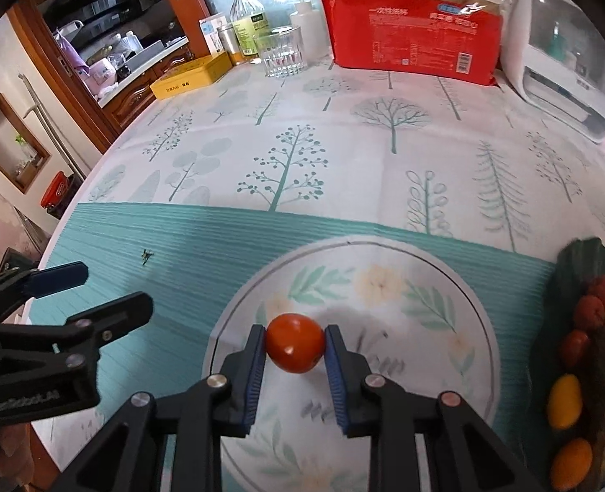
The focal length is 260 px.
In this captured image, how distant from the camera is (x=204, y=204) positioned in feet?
0.78

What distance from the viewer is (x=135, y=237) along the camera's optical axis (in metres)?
0.24

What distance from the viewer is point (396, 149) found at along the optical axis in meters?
0.23

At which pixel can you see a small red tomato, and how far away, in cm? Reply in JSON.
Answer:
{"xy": [294, 343], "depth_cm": 10.3}

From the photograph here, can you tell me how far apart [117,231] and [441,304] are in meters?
0.34

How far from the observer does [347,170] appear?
0.22m

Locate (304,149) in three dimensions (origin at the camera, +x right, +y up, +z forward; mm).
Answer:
(3, 99, 250)

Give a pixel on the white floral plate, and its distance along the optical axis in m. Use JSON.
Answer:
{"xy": [382, 287], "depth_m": 0.164}

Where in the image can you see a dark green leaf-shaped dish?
(583,262)

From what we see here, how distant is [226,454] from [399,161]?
275mm

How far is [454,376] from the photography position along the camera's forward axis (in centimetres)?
12.4

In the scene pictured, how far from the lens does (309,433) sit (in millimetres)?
124

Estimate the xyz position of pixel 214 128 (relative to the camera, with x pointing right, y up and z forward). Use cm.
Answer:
(-12.0, 16.6, 31.5)

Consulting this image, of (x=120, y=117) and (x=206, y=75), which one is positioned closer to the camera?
(x=206, y=75)

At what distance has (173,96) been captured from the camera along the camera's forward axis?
459 millimetres

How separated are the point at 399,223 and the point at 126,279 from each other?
0.26m

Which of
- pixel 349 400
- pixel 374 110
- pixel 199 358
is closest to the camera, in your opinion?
pixel 349 400

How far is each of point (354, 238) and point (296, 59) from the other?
37.0 centimetres

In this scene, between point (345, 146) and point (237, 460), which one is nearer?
point (237, 460)

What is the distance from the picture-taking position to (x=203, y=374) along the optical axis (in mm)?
153
